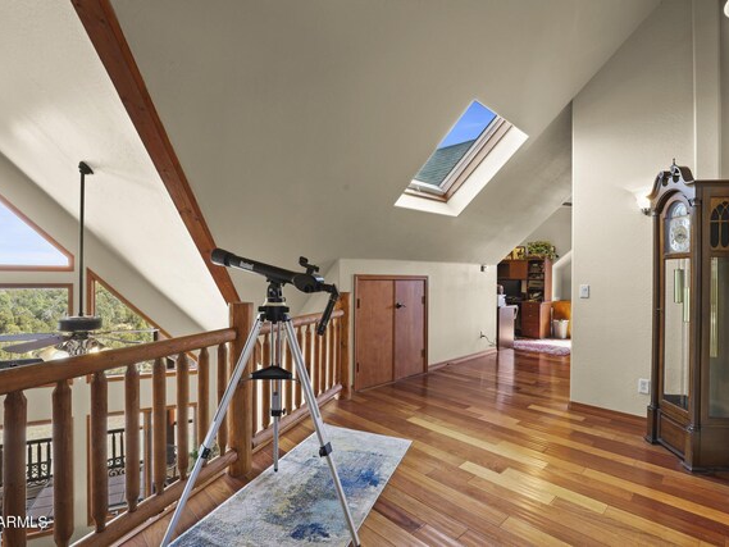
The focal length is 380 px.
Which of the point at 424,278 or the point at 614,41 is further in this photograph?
the point at 424,278

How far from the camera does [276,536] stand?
1562 millimetres

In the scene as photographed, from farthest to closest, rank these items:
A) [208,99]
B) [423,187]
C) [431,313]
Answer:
[431,313] > [423,187] > [208,99]

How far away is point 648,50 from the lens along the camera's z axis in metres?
2.84

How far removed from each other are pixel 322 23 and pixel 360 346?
268 centimetres

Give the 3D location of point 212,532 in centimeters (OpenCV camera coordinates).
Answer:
(-63, 108, 158)

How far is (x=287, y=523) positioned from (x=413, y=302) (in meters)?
2.84

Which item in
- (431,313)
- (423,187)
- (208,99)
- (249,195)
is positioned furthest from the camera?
(431,313)

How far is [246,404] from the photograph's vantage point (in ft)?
6.76

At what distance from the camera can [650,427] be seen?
2.54 meters

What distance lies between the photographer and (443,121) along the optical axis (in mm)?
2718

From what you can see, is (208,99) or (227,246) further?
(227,246)

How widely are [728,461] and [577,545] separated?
1311 mm

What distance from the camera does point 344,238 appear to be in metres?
3.33

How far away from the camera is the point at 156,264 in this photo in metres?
3.87

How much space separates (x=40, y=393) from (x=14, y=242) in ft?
5.49

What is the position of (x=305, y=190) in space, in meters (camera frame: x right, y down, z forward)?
(-0.42, -0.59, 2.70)

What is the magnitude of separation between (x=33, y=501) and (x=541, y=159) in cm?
688

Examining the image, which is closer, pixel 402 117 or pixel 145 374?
pixel 402 117

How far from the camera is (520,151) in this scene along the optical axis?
3.48m

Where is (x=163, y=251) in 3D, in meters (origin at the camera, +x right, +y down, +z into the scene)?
(-1.83, -0.20, 3.46)

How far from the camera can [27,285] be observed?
4.10 metres

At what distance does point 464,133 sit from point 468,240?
136 cm
